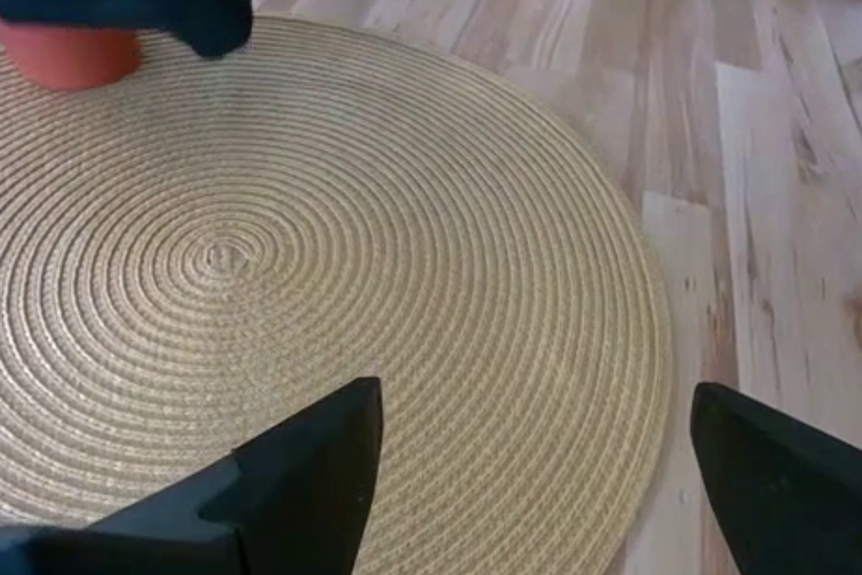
Prompt: how far forward must the claw go to be level with the orange plastic cup at (x=69, y=58)
A) 5 centimetres
B) 21 centimetres
C) 11 centimetres
D) 3 centimetres
Response: B) 21 centimetres

Prompt: How far is the orange plastic cup at (x=69, y=58) from the tool's pointing line, up or down, in the wrist camera image?
A) up by 7 centimetres
B) down by 7 centimetres
Response: A) up by 7 centimetres

Prompt: Should you shift left or right to be lined up with the orange plastic cup at (x=69, y=58)?
A) left
B) right
Response: A) left

